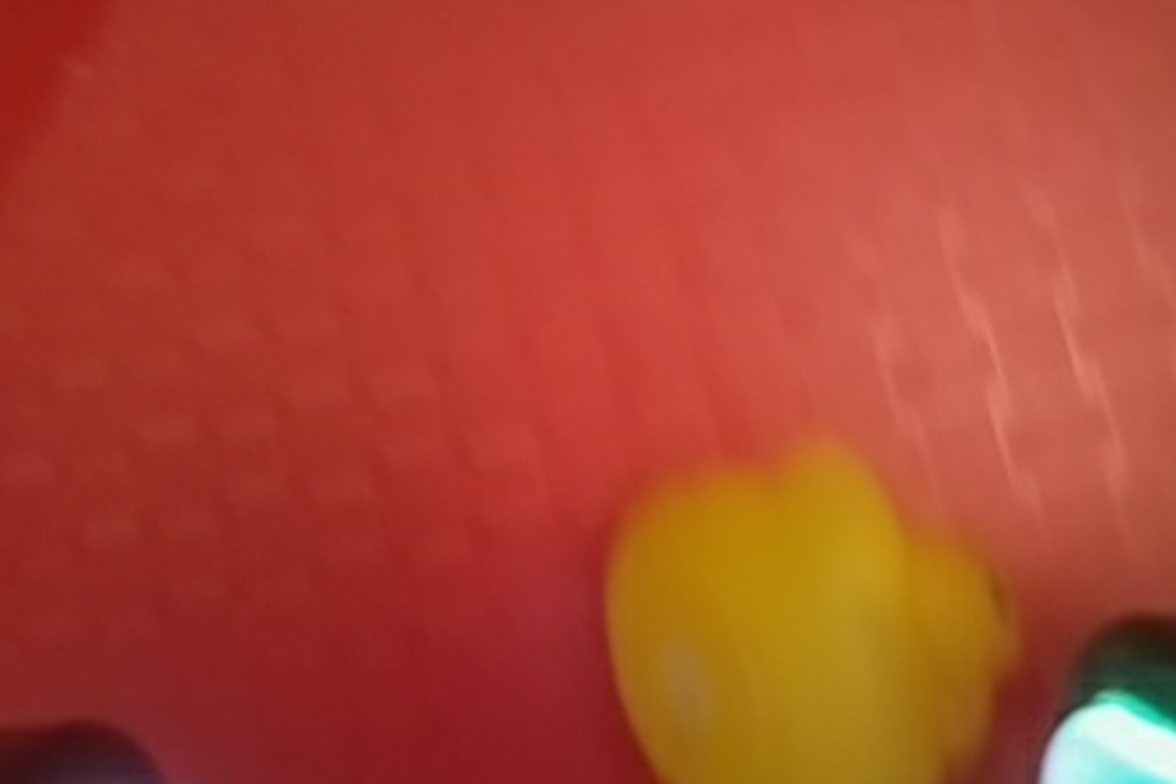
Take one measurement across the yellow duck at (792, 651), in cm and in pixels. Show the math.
Physical span ≈ 3.5 cm
Edges: (631, 518), (947, 778)
Apparent span = √((947 - 631)² + (778 - 518)²) = 409 px
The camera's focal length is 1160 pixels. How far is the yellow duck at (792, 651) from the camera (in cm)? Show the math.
Depth = focal length · physical span / apparent span = 1160 · 3.5 / 409 = 9.9 cm
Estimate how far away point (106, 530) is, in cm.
11.4
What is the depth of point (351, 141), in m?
0.115
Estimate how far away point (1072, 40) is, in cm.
10.9
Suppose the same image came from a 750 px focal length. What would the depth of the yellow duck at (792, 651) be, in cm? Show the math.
Depth = focal length · physical span / apparent span = 750 · 3.5 / 409 = 6.4 cm
